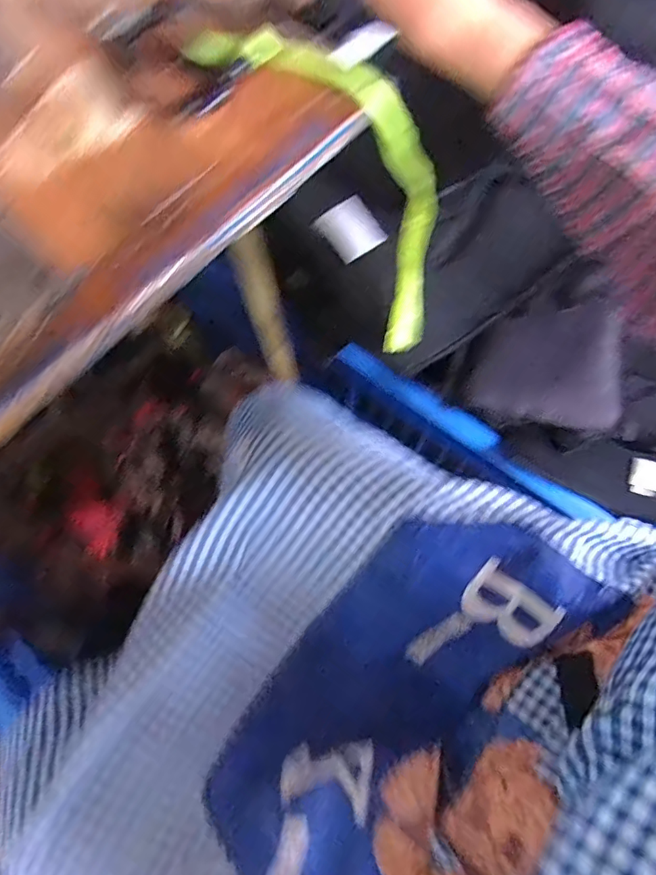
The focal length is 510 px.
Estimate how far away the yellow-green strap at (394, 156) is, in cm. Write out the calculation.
Opposite edges: (206, 30), (418, 345)
Actual size ≈ 32.1 cm
Size in the image = √((418 − 206)² + (345 − 30)²) = 380 px
Depth = focal length × actual size / size in the image = 510 × 32.1 / 380 = 43.1 cm
